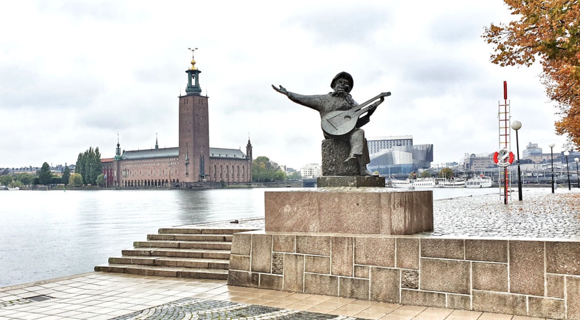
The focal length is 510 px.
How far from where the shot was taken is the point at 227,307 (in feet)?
23.8

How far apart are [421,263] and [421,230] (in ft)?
5.45

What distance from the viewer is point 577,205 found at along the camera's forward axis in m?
19.5

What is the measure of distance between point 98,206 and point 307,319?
57838 mm

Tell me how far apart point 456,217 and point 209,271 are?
7.81 metres

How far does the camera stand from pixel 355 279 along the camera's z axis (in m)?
7.75

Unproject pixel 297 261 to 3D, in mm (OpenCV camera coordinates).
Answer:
(123, 1642, 8281)

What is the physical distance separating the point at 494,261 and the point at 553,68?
1276 cm

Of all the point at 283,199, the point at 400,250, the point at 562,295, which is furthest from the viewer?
the point at 283,199

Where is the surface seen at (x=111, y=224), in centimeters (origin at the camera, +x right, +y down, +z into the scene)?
(-1111, 403, 3206)

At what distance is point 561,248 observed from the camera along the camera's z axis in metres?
6.34

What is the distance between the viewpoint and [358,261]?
7781 millimetres

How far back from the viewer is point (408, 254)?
7.35m

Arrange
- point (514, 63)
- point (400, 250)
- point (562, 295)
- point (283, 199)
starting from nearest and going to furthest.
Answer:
point (562, 295)
point (400, 250)
point (283, 199)
point (514, 63)

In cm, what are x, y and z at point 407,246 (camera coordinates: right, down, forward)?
(169, 124, 737)

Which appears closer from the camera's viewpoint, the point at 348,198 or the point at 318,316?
the point at 318,316

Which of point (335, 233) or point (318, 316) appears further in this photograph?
point (335, 233)

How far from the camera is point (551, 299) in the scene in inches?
250

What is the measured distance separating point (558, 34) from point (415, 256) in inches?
202

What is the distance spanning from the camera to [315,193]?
8516 millimetres

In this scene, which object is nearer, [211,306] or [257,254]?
[211,306]

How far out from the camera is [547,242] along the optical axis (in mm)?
6480

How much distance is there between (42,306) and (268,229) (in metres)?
3.71
